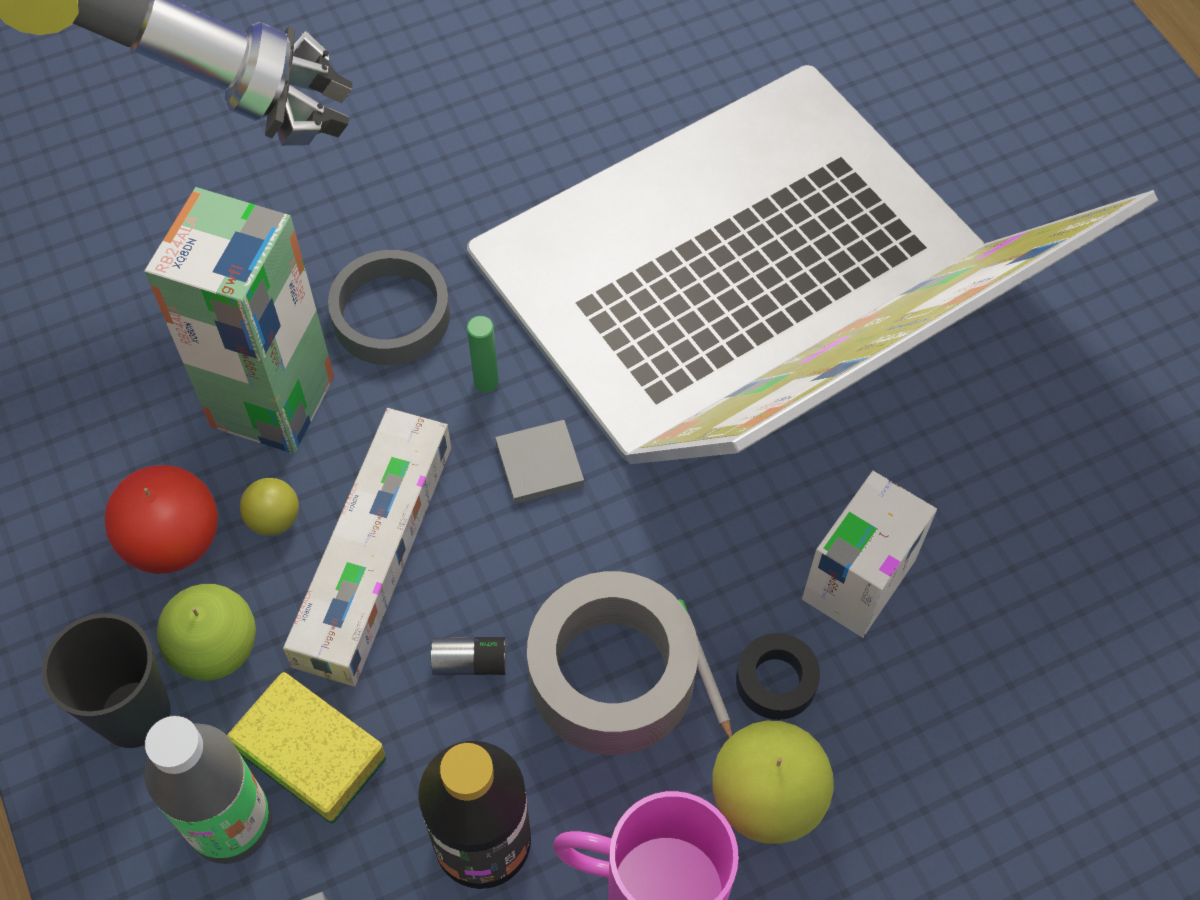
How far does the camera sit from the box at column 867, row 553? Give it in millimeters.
1046
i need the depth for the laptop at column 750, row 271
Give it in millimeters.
1245
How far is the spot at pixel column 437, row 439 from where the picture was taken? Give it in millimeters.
1141
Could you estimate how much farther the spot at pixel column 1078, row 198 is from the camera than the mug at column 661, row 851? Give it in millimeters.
267
